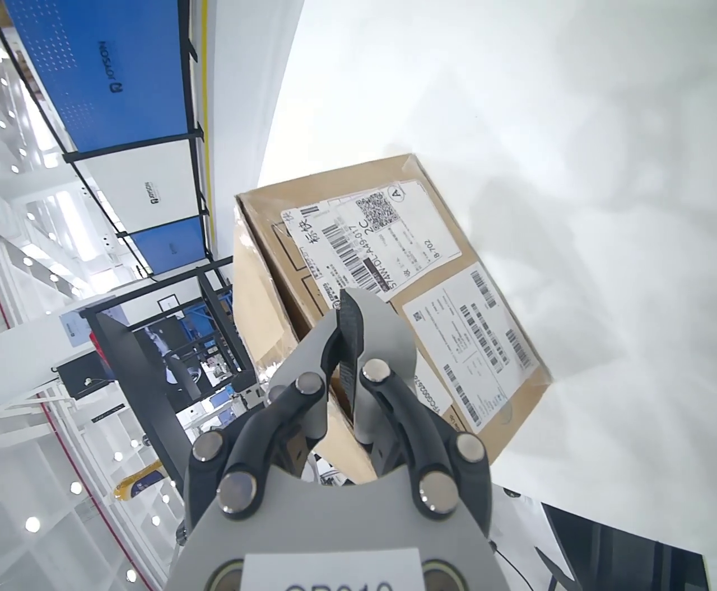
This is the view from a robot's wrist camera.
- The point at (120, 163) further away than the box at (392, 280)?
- Yes.
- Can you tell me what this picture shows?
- A robot gripper is positioned at a brown cardboard box with shipping labels on a white surface, with blue and white partition panels and a brightly lit indoor space in the background.
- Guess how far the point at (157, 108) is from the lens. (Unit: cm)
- Approximately 211 cm.
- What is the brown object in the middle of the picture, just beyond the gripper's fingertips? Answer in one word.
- Box
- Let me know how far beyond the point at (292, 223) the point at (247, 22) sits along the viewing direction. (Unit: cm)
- Approximately 112 cm.
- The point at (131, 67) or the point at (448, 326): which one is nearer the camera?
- The point at (448, 326).
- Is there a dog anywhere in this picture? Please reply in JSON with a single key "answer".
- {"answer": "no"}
